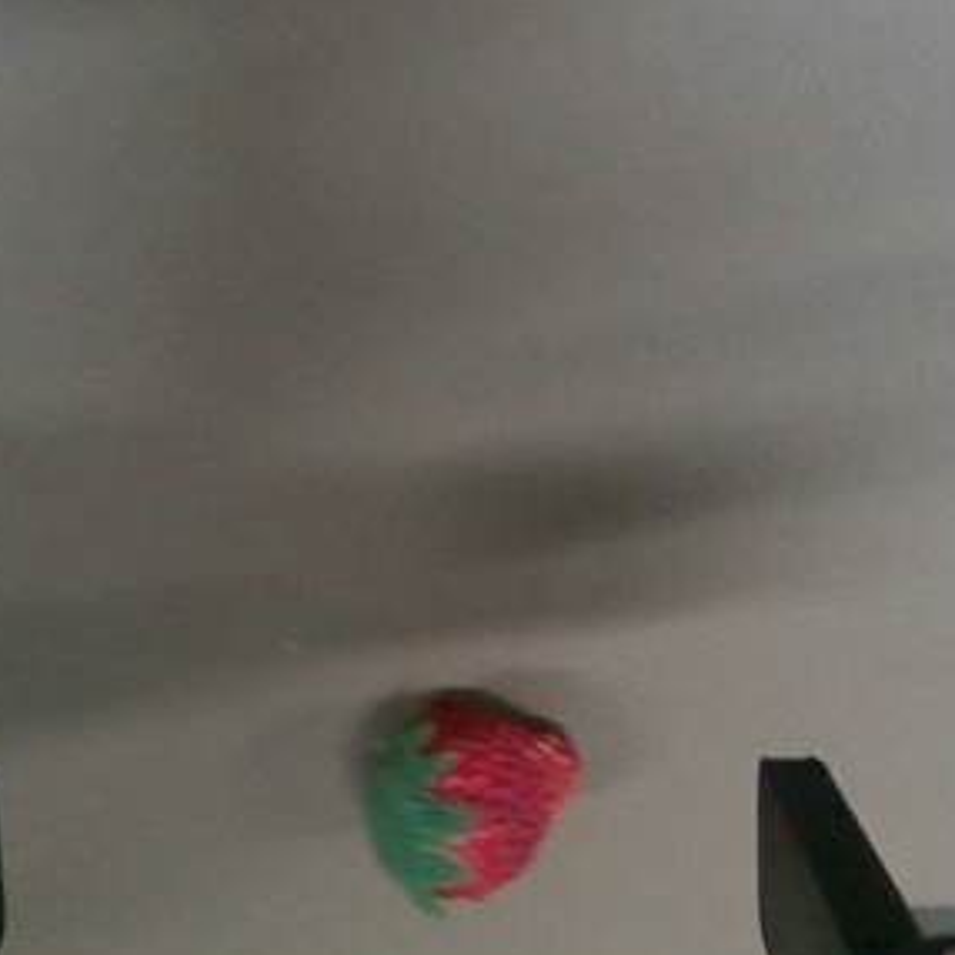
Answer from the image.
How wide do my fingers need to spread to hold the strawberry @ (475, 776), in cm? 3.4 centimetres.
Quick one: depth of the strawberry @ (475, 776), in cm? 20.8 centimetres.
